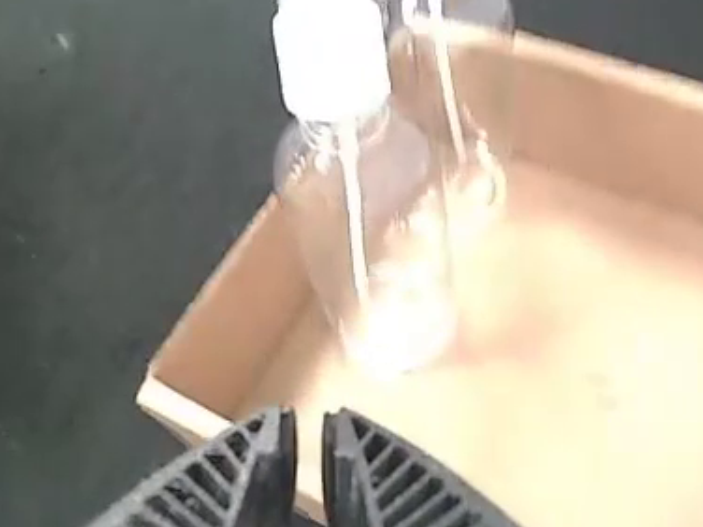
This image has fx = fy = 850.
how far away is point (204,270) from the camera in this shot
a. 29cm
b. 16cm
c. 9cm
d. 54cm

a.

distance point (204,270) and point (623,176)
a. 29cm
b. 14cm

b.

Tell me how far into the scene point (597,195) sits, measured from the camera.
a. 28cm
b. 44cm
c. 70cm
d. 18cm

a.

